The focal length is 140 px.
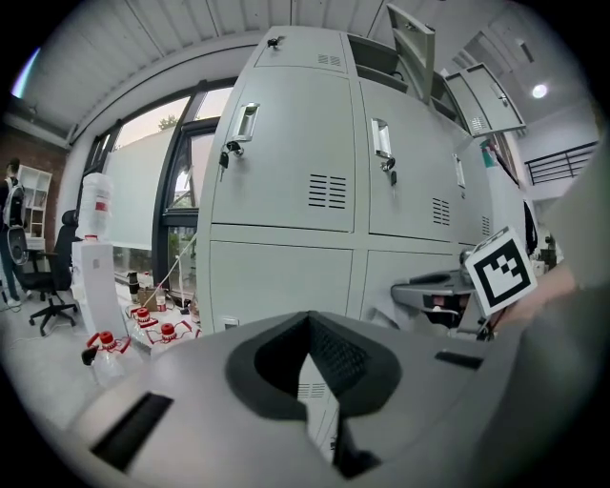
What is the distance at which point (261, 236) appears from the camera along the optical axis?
0.792 feet

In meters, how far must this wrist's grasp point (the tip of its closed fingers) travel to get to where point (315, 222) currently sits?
0.164

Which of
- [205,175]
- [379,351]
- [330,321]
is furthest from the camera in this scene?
[205,175]

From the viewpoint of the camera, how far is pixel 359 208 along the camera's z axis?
0.832 feet

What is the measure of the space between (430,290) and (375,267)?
0.374ft

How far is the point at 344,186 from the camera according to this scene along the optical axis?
25.1 centimetres

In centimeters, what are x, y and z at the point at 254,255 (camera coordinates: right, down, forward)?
(-8.9, 2.3, 24.1)

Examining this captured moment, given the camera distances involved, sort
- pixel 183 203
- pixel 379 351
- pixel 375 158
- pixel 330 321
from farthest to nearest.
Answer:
pixel 183 203
pixel 375 158
pixel 330 321
pixel 379 351

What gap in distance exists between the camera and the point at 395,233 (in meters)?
0.260

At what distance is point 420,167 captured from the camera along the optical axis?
265mm

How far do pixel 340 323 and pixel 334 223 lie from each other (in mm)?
187

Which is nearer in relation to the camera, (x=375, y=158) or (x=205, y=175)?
(x=205, y=175)

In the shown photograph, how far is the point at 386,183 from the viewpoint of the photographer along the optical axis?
0.258 m

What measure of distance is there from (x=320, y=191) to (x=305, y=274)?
0.150 metres

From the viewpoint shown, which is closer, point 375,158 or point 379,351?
point 379,351

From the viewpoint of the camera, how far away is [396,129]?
26.0 centimetres

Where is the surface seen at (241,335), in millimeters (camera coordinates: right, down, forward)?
(-36, 53, 69)

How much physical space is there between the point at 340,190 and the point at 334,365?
0.253 meters

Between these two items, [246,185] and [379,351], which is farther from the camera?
[246,185]

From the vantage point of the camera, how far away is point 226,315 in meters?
0.238

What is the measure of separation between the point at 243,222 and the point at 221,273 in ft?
0.331

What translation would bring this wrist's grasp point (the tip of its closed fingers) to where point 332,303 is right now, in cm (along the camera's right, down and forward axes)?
(4.1, 5.9, 14.2)

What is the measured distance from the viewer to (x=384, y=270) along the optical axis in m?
0.258

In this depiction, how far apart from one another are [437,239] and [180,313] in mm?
1378

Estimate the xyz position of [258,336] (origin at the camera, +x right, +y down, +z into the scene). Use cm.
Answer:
(-2.6, 5.2, 6.9)

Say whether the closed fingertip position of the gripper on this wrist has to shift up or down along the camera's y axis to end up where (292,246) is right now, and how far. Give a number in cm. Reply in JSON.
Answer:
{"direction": "up", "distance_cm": 4.7}

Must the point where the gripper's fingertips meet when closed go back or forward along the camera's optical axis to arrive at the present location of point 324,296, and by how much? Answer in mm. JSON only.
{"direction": "forward", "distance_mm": 140}
